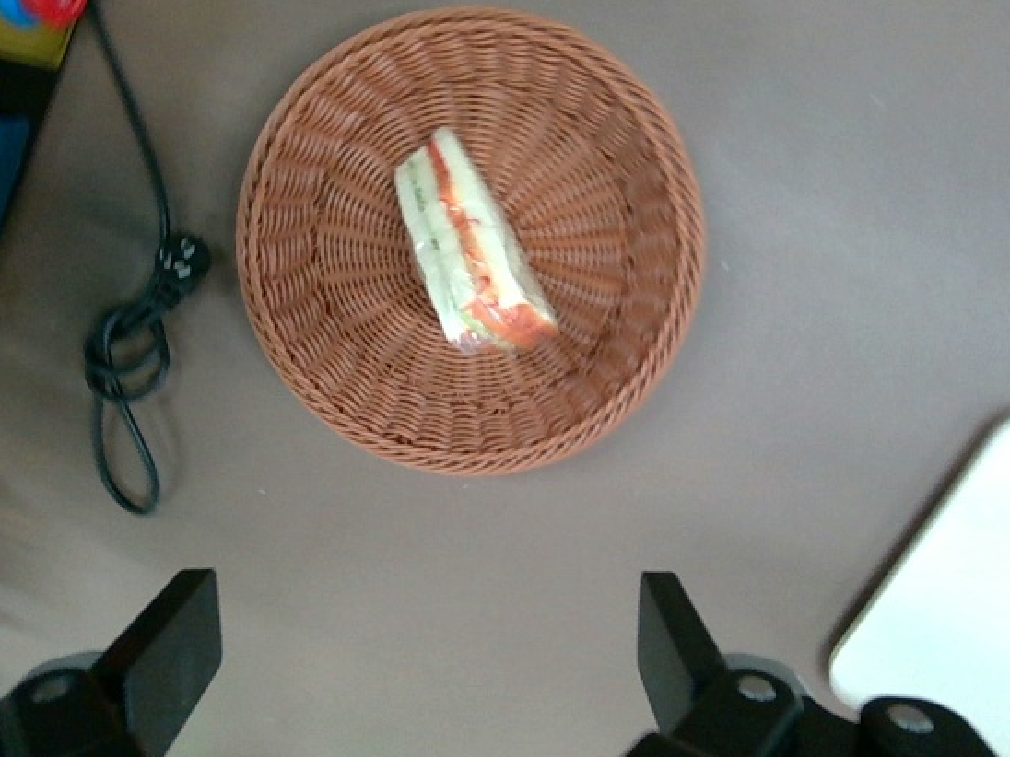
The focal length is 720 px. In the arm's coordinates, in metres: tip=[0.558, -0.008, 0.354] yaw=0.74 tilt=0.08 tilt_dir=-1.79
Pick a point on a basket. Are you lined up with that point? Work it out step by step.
Basket: pixel (575, 148)
Spot straight below the gripper: (502, 318)
Offset right in the image ≈ 0.050 m
Offset up in the image ≈ 0.116 m
Image right, in the arm's axes = (cos(yaw), sin(yaw)) = (cos(0.74), sin(0.74)) = (0.738, 0.674)
Image up, in the arm's axes = (-sin(yaw), cos(yaw)) = (-0.674, 0.738)
Move = offset right × image right + offset up × image up = 0.050 × (0.738, 0.674) + 0.116 × (-0.674, 0.738) = (-0.041, 0.119) m
Target = tip + move = (0.558, -0.008) + (-0.041, 0.119) = (0.517, 0.111) m
Distance to move = √((-0.041)² + 0.119²) = 0.126 m
Lined up (within 0.02 m)? 0.126 ≥ 0.02, so no
